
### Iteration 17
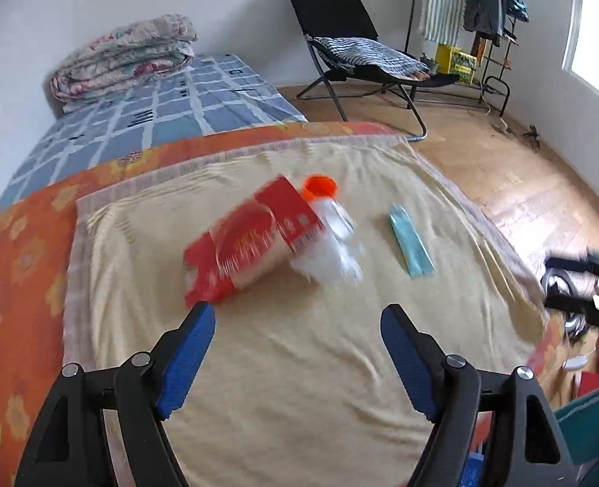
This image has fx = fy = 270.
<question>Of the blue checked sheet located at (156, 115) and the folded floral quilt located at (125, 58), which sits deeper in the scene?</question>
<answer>folded floral quilt</answer>
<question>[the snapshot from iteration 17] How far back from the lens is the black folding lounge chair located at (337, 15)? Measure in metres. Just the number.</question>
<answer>1.132</answer>

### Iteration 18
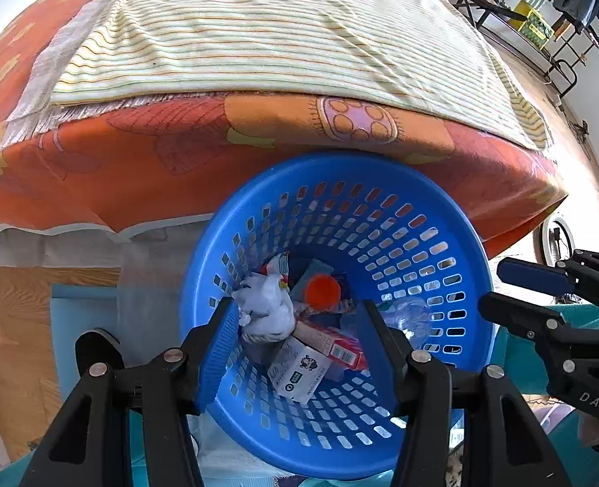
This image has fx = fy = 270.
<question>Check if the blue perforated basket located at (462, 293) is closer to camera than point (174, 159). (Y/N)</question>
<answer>N</answer>
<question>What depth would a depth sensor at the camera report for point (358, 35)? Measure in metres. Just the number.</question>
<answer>0.169</answer>
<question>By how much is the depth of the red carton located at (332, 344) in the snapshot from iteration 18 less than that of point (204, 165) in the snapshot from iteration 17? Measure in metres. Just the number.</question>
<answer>0.120</answer>
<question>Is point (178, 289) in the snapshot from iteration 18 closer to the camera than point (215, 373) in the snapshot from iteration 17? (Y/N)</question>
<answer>N</answer>
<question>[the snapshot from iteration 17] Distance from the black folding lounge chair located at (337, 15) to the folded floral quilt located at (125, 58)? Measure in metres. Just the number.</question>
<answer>1.186</answer>
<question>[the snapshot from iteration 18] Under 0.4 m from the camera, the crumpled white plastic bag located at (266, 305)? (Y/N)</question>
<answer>Y</answer>
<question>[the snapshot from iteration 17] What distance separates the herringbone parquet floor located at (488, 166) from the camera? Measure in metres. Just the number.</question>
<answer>1.152</answer>
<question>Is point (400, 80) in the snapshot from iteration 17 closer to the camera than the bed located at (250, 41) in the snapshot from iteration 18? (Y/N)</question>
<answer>N</answer>
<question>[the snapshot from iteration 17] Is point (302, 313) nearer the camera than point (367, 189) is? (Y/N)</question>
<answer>Y</answer>
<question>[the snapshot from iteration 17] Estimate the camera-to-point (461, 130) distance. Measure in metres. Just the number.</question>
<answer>1.432</answer>
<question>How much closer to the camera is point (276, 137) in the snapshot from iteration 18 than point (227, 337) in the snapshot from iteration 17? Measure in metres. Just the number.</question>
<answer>0.083</answer>
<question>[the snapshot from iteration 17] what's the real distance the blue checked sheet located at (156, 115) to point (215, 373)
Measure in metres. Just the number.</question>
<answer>0.739</answer>
